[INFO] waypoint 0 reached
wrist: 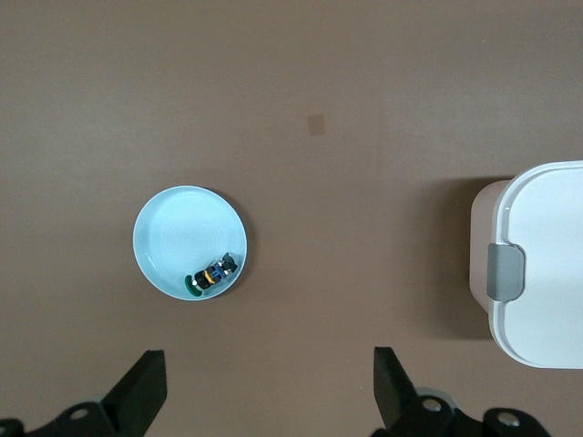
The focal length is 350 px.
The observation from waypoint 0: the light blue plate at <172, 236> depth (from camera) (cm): 57.0
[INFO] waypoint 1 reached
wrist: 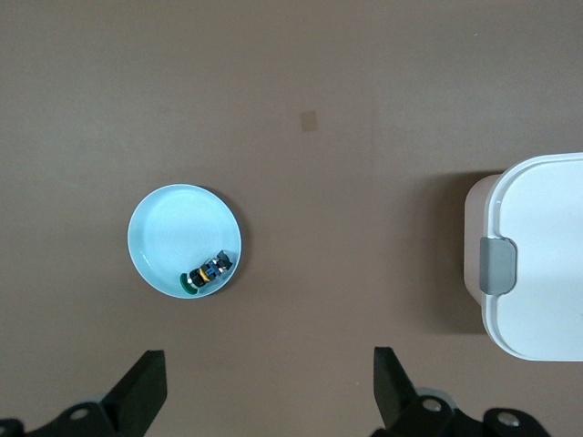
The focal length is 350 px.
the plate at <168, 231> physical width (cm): 18.5
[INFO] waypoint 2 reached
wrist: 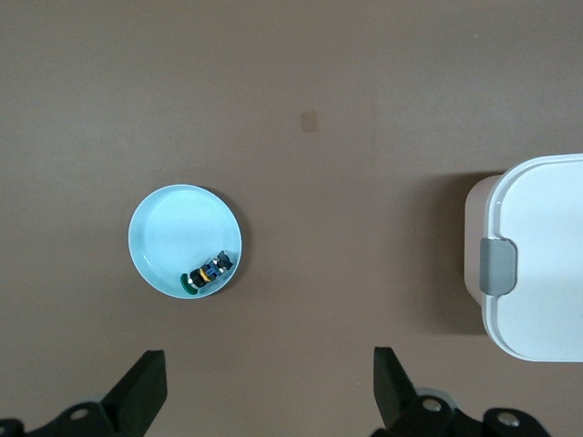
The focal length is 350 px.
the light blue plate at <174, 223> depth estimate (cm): 56.8
